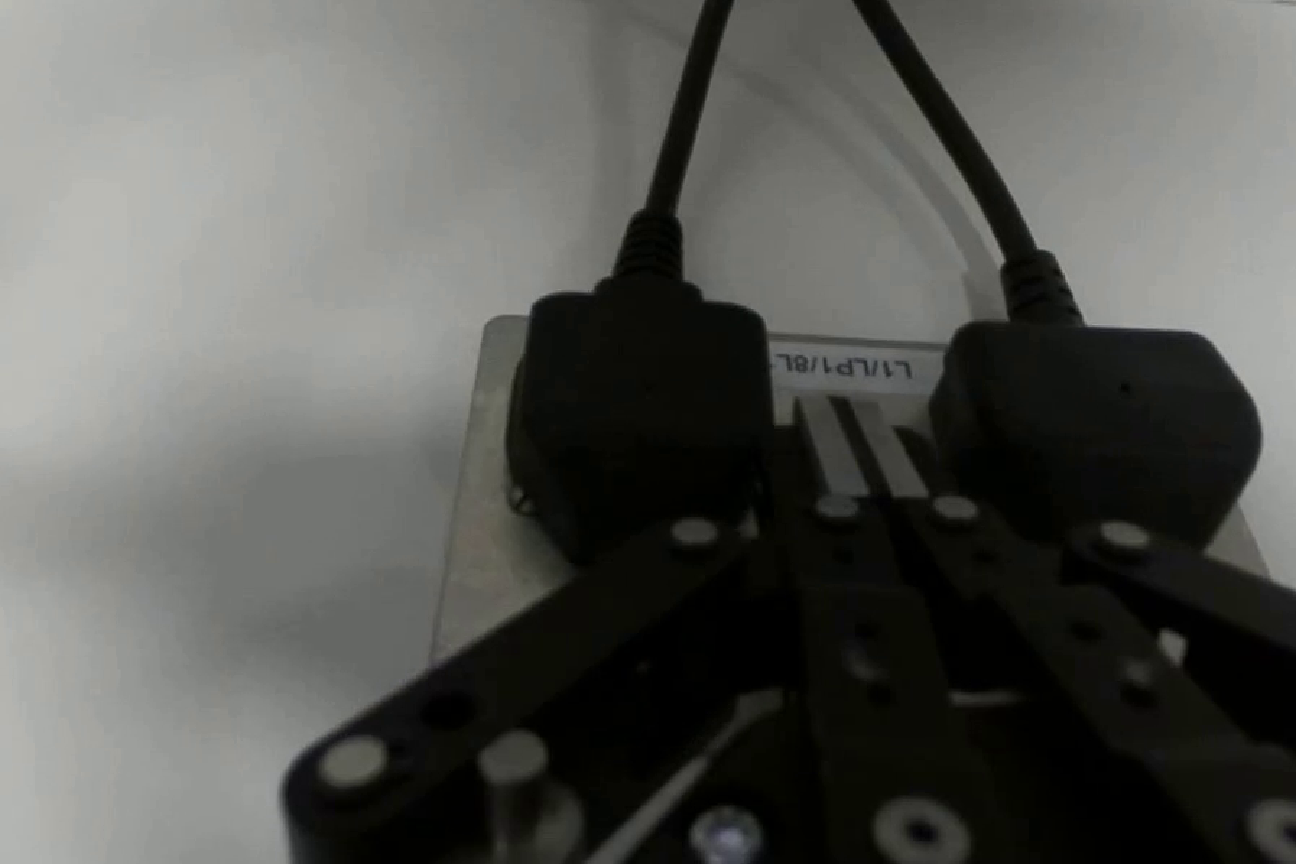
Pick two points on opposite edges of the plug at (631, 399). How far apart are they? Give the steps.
Physical size ~ 5.2 cm
Opposite edges: (543, 297), (735, 521)
Size in pixels = sqrt((735 - 543)**2 + (521 - 297)**2) = 295 px
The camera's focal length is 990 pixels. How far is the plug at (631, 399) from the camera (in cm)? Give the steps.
Depth = focal length * physical size / size in pixels = 990 * 5.2 / 295 = 17.5 cm
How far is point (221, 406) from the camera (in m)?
0.18
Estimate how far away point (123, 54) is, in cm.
25.3
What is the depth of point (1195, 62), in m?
0.29
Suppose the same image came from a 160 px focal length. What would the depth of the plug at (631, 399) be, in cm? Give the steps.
Depth = focal length * physical size / size in pixels = 160 * 5.2 / 295 = 2.8 cm
